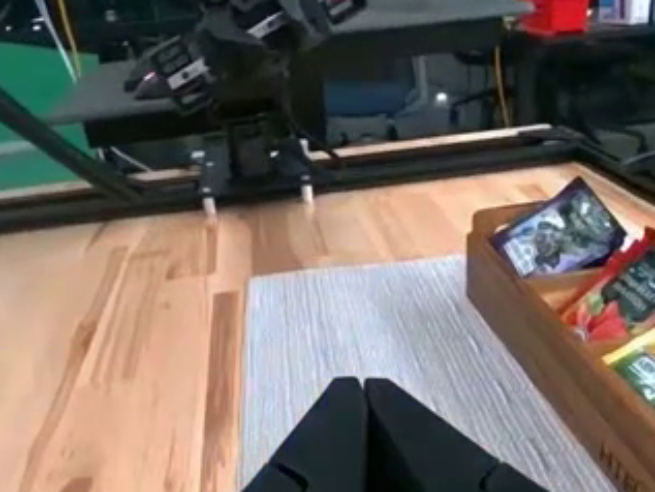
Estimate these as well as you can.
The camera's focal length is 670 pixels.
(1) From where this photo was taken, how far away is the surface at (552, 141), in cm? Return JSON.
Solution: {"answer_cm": 80.4}
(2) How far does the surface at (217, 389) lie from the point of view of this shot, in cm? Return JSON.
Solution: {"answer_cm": 40.5}
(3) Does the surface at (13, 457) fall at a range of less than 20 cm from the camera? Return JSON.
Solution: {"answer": false}
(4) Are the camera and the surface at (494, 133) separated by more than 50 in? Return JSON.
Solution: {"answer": false}
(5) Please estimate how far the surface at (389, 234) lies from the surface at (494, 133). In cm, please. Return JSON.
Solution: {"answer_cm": 32.5}
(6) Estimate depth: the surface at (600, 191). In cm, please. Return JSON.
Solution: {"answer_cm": 67.5}
